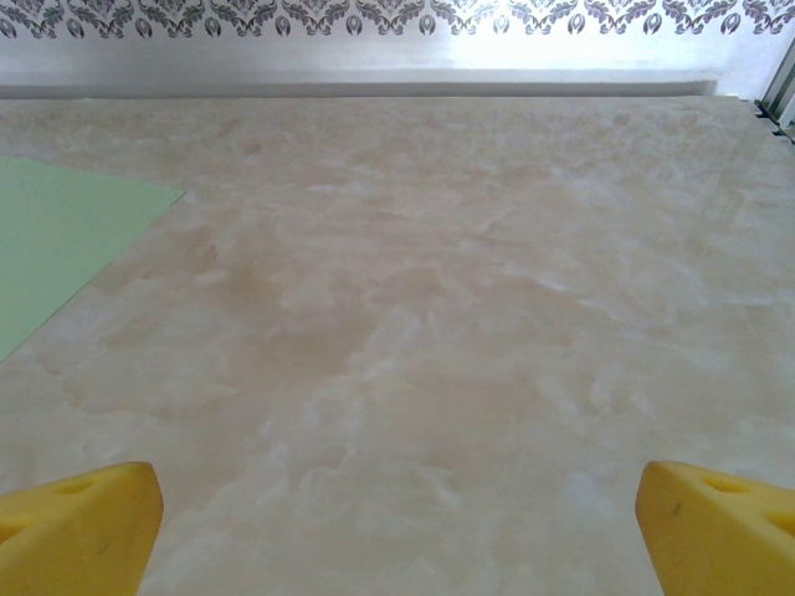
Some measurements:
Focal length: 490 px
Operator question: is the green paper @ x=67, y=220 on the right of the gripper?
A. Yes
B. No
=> B.
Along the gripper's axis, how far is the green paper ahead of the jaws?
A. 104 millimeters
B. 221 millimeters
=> B.
